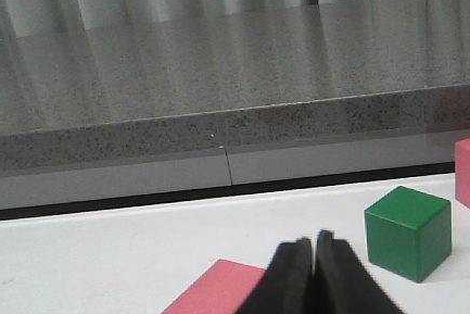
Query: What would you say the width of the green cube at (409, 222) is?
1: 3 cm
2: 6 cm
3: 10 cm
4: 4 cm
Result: 2
